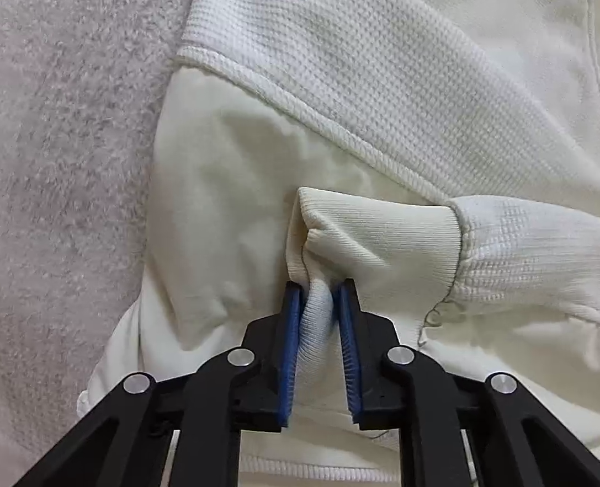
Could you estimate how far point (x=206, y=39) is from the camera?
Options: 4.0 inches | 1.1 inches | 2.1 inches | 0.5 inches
4.0 inches
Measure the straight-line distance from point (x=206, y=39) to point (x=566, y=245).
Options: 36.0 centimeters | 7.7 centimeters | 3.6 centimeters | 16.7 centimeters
16.7 centimeters
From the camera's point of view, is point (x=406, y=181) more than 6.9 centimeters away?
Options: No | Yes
Yes
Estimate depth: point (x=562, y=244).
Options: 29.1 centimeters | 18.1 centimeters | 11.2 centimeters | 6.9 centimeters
11.2 centimeters
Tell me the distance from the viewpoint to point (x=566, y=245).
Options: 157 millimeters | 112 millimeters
112 millimeters
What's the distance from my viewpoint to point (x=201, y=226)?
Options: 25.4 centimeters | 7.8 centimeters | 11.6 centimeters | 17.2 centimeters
11.6 centimeters
